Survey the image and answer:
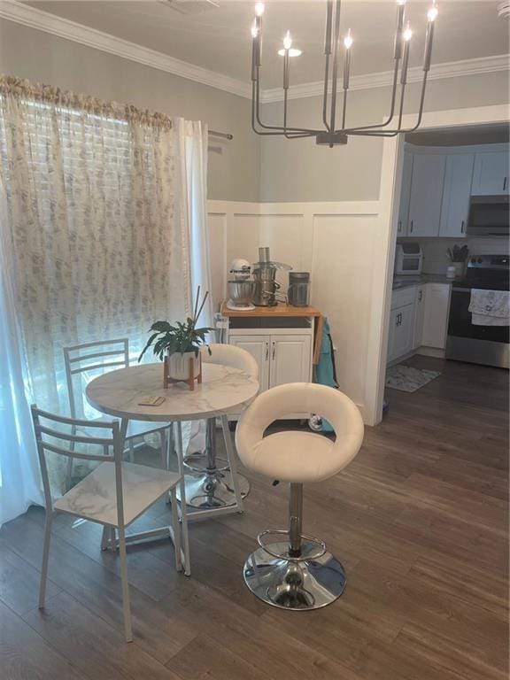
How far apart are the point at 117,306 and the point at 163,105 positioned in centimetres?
137

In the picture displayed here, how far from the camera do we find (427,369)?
5594mm

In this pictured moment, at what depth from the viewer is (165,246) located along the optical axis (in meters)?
3.33

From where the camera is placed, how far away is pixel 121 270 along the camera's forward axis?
313 centimetres

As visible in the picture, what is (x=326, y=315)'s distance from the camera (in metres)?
4.08

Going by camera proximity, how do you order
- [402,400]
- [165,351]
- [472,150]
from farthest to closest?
[472,150]
[402,400]
[165,351]

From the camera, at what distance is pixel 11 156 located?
2.46m

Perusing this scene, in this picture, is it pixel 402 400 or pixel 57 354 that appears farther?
pixel 402 400

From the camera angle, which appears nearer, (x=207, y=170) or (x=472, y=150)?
(x=207, y=170)

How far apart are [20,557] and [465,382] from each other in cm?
436

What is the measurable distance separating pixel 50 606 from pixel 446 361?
5.06 meters

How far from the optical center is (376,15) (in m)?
2.45

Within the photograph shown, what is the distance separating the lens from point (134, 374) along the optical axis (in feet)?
8.50

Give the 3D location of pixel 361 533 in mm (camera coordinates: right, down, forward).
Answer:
(564, 1023, 2623)

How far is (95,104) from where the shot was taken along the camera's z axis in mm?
2783

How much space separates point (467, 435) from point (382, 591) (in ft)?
6.65

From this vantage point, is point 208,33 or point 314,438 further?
point 208,33

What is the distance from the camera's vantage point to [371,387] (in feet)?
12.9

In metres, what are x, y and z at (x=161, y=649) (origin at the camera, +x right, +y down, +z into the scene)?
(-0.36, 1.18, 1.89)

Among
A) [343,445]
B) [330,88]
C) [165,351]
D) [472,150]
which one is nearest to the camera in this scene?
[343,445]

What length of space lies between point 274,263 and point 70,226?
1562mm

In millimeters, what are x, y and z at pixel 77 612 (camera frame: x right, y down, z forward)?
(-737, 1130, 2059)

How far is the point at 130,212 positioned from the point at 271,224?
1450 millimetres
